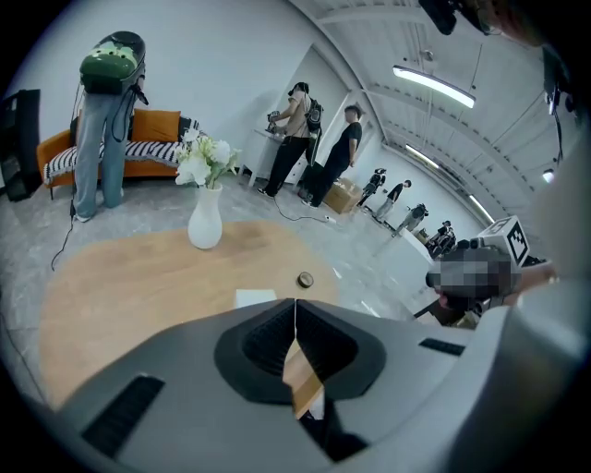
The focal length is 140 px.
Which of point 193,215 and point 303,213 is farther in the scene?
point 303,213

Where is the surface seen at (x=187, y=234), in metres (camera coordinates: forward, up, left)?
(0.393, -0.004, 0.352)

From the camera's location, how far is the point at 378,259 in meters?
2.094

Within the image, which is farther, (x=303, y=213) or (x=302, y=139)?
(x=303, y=213)

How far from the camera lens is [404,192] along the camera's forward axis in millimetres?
4207

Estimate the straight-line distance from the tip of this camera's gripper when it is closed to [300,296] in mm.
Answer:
352

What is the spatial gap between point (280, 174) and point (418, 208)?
158.34 inches

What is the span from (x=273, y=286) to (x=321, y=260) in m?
0.282

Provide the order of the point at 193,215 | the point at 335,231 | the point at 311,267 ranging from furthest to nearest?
the point at 335,231, the point at 311,267, the point at 193,215

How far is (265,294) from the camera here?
0.326 meters

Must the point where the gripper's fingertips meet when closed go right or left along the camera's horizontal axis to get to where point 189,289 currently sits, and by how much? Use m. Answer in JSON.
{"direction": "left", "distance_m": 0.269}

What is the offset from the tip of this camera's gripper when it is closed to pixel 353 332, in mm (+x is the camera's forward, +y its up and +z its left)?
(-51, 3, -21)

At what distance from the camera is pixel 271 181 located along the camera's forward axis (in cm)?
182.4

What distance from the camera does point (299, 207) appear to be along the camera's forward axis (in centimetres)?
215.9

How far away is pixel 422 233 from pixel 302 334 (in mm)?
5806

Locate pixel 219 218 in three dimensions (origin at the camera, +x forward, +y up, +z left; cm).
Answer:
(38.1, 4.3, 22.3)

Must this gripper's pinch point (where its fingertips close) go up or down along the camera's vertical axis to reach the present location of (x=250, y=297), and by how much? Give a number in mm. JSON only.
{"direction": "down", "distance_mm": 97}

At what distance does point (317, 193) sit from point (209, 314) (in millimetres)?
2335

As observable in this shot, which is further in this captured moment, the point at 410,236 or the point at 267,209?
the point at 410,236

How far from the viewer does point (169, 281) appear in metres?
0.268

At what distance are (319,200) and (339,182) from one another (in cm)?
94.8

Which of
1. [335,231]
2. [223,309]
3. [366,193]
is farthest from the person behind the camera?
[366,193]

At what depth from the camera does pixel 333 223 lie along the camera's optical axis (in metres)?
2.321

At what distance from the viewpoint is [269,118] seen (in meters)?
1.458

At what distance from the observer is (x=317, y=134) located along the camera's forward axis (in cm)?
145.9

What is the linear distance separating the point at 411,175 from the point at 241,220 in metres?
5.705

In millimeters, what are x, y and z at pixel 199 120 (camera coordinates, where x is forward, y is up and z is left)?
(1239, 1389, 1172)
